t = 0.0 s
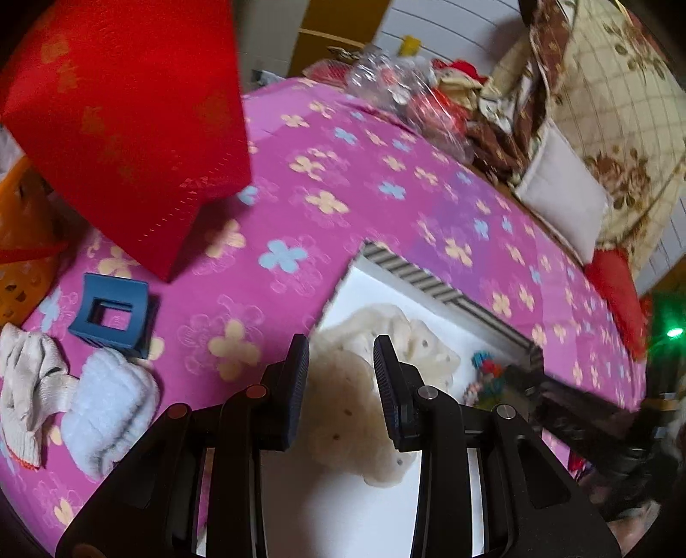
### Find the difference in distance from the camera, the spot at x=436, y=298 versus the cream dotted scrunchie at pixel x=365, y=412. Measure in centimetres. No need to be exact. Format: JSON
{"value_cm": 9}

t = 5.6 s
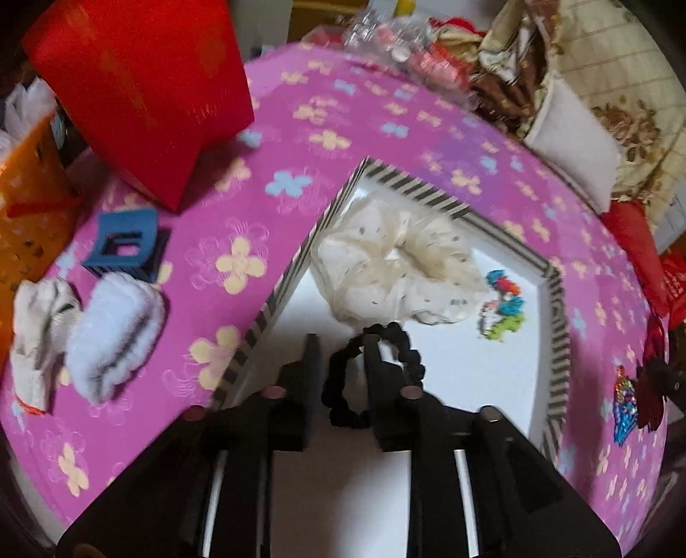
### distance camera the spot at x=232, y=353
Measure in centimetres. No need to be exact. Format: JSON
{"value_cm": 15}

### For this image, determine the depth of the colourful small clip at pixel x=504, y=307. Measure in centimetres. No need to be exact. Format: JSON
{"value_cm": 19}

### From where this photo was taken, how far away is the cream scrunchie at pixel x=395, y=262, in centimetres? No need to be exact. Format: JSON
{"value_cm": 16}

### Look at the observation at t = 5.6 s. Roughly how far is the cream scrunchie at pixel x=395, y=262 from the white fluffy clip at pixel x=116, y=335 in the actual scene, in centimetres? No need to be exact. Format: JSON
{"value_cm": 18}

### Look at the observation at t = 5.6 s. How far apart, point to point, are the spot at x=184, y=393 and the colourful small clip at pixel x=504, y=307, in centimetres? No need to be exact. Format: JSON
{"value_cm": 25}

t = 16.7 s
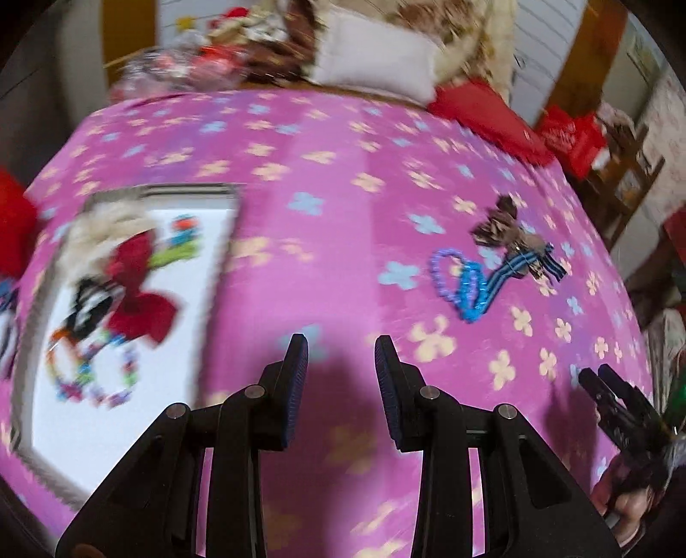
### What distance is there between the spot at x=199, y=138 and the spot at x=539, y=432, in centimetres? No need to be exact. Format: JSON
{"value_cm": 62}

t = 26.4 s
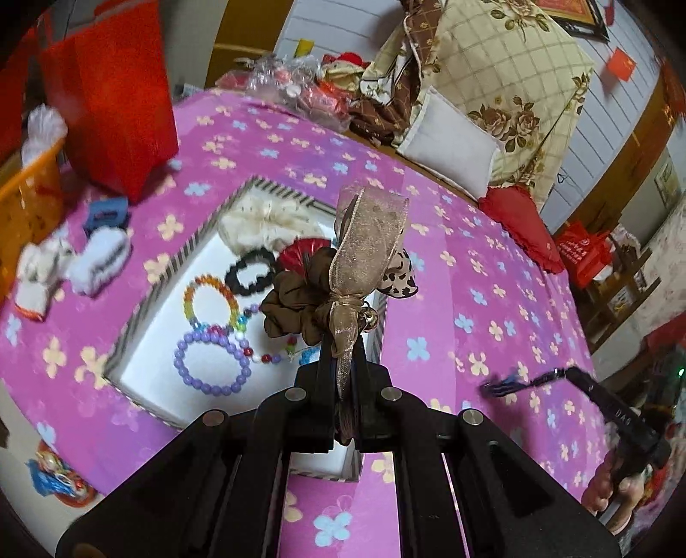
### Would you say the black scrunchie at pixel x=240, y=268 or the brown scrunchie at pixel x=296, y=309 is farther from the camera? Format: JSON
{"value": "black scrunchie"}

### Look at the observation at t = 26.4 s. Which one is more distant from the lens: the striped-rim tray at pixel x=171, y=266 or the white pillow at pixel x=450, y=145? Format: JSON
{"value": "white pillow"}

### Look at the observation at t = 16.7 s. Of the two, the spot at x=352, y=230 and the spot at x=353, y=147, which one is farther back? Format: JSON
{"value": "spot at x=353, y=147"}

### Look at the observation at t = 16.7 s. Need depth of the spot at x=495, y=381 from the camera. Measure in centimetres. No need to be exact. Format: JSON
{"value_cm": 21}

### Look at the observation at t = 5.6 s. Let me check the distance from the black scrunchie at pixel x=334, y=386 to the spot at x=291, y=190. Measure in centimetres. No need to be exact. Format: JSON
{"value_cm": 17}

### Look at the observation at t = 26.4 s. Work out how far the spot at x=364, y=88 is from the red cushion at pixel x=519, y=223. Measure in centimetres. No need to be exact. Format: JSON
{"value_cm": 76}

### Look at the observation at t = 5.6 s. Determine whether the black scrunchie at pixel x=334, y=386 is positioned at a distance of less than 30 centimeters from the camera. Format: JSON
{"value": true}

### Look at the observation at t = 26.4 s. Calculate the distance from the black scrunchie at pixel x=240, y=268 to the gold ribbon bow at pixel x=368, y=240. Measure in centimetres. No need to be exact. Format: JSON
{"value_cm": 22}

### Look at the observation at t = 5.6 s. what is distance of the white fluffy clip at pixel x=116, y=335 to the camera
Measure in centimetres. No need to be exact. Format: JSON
{"value_cm": 11}

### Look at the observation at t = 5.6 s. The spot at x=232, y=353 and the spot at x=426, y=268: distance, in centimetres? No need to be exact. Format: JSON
{"value_cm": 14}

